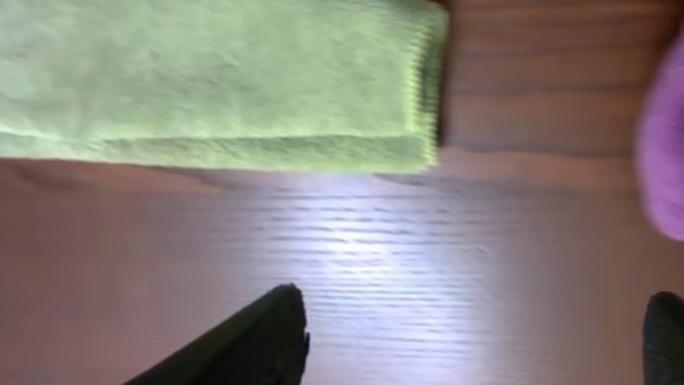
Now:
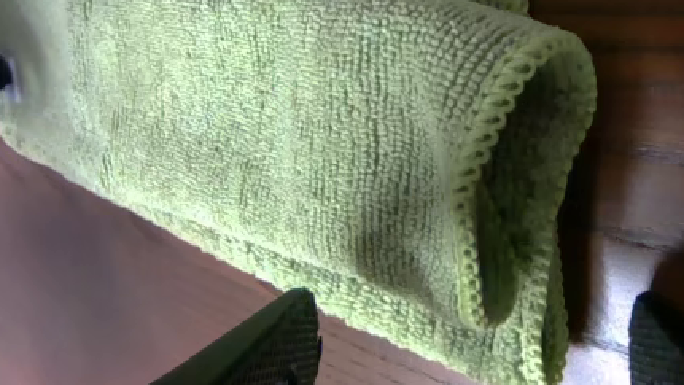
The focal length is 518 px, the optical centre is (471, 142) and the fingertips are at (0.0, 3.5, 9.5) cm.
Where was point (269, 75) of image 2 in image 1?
[261, 33]
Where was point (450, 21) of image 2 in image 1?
[394, 0]
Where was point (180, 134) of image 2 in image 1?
[169, 78]
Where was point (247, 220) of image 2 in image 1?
[248, 120]
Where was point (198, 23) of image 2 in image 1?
[192, 2]
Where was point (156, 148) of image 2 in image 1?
[142, 91]
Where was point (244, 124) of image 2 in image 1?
[237, 64]
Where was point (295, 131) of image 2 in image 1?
[291, 62]
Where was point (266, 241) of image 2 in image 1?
[258, 132]
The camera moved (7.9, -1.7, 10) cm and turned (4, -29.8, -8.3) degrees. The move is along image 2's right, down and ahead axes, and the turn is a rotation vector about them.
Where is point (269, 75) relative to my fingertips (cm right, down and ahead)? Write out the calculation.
Match in image 1: (261, 33)
Lens distortion: small
Corrected for the turn = (261, 33) rotated by (-4, 29.8, 8.3) degrees = (555, 68)
Parallax in x = 555 − 269 = 286 px
Pixels from centre = 555 − 471 = 84 px
Depth = (focal length × move right − pixels from centre × move ahead) / parallax = (518 × 7.9 − 84 × 10) / 286 = (4092.2 − 840) / 286 = 3252.2 / 286 = 11.4 cm
Right of the camera = (x − centre x) × depth / focal length = (269 − 471) × 11.4 / 518 = -4.4 cm
Down from the camera = (y − centre y) × depth / focal length = (75 − 142) × 11.4 / 518 = -1.5 cm
Offset = (right, down, depth) − fingertips = (-4.4, -1.5, 11.4) − (0.0, 3.5, 9.5) = (-4.4, -5.0, 1.9) cm
If I closed now, would that point be between the fingertips? no
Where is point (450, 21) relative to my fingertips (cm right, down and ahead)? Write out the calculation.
Match in image 1: (394, 0)
Lens distortion: small
Corrected for the turn = (394, 0) rotated by (-4, 29.8, 8.3) degrees = (692, 41)
Parallax in x = 692 − 450 = 242 px
Pixels from centre = 692 − 471 = 221 px
Depth = (focal length × move right − pixels from centre × move ahead) / parallax = (518 × 7.9 − 221 × 10) / 242 = (4092.2 − 2210) / 242 = 1882.2 / 242 = 7.8 cm
Right of the camera = (x − centre x) × depth / focal length = (450 − 471) × 7.8 / 518 = -0.3 cm
Down from the camera = (y − centre y) × depth / focal length = (21 − 142) × 7.8 / 518 = -1.8 cm
Offset = (right, down, depth) − fingertips = (-0.3, -1.8, 7.8) − (0.0, 3.5, 9.5) = (-0.3, -5.3, -1.7) cm
If I closed now, would that point be between the fingertips? no
